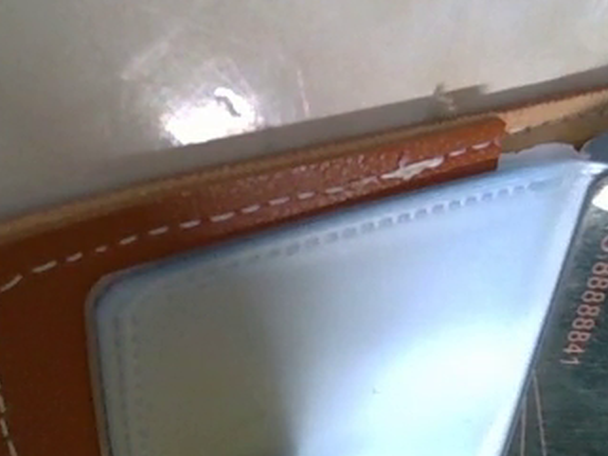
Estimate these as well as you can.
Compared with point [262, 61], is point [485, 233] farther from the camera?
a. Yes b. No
a.
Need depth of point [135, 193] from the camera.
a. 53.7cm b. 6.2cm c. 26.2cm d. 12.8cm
b.
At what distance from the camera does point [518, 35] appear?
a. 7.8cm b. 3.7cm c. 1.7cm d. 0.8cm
a.
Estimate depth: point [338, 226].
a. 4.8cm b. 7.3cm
b.
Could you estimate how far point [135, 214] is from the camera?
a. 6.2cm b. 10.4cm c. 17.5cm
a.
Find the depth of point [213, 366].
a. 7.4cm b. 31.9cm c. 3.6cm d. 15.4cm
a.
